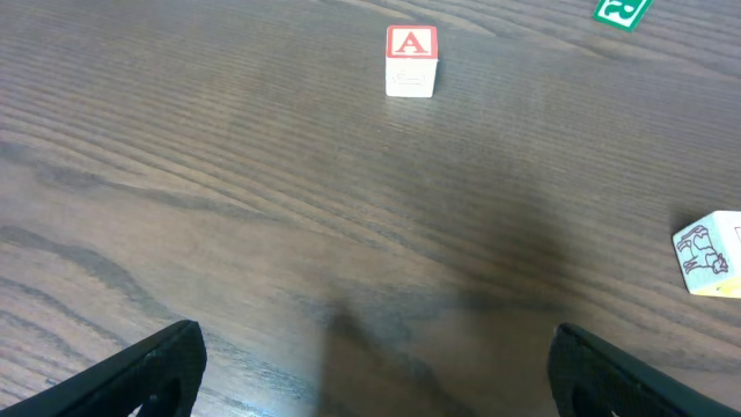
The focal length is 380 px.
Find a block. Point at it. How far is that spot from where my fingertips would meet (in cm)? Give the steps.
Where the fingertips would meet: at (368, 342), depth ≈ 9.5 cm
Block: at (410, 39), depth ≈ 22.2 cm
Forward = object depth − fingertip depth = 22.2 − 9.5 = 12.7 cm
Right of the fingertips ≈ 2.3 cm
Down from the fingertips ≈ -13.4 cm
Straight-line distance = √(forward² + right² + down²) = √(12.7² + 2.3² + (-13.4)²) = 18.6 cm
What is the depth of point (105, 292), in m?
0.187
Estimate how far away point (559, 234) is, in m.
0.196
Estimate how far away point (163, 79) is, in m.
0.255
